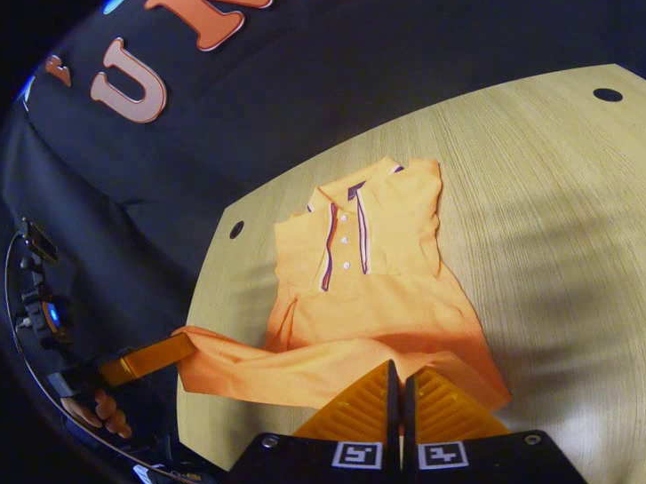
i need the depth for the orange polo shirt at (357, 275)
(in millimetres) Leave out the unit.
319
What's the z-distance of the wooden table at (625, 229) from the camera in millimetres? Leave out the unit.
147
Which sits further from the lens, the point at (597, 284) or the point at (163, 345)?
point at (163, 345)
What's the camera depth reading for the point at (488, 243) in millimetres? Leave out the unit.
246
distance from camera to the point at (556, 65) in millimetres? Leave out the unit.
301
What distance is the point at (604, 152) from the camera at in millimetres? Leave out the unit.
193
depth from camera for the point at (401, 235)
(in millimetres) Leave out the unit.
306
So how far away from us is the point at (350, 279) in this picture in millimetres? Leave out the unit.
323
